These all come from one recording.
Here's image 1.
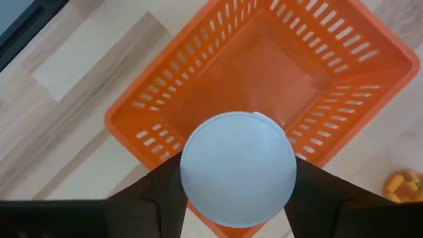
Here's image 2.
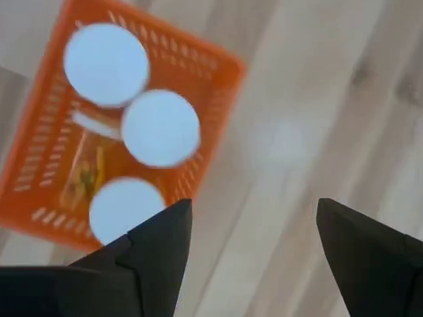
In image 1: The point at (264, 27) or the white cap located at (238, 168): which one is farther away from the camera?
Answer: The point at (264, 27).
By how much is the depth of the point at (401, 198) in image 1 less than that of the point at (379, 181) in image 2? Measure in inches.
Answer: 3.3 inches.
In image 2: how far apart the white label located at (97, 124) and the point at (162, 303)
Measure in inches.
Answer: About 6.9 inches.
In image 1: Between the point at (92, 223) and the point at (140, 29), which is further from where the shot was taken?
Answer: The point at (140, 29).
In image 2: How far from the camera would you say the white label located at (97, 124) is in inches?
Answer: About 8.7 inches.
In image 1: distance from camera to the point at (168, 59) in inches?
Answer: About 5.0 inches.
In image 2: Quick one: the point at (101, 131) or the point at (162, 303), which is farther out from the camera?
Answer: The point at (101, 131).
